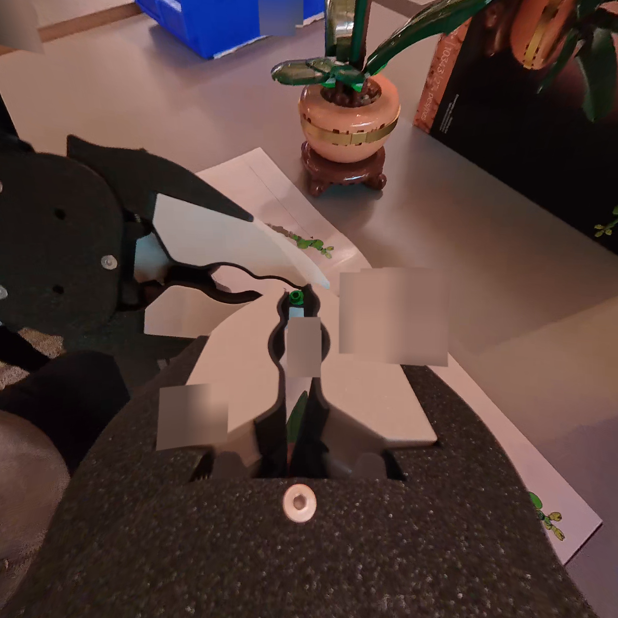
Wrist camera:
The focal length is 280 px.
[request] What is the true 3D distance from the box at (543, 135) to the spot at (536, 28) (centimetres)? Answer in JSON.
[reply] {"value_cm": 7.1}
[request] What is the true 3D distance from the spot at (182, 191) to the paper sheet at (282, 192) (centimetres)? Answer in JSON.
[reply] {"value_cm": 17.1}
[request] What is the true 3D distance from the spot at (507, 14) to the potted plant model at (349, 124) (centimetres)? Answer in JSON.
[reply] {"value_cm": 14.1}
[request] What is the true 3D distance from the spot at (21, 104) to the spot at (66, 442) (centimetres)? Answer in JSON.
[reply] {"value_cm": 41.3}
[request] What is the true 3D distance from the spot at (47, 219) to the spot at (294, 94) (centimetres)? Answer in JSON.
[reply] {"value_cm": 34.7}
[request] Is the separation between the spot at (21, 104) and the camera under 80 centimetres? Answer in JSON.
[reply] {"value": true}
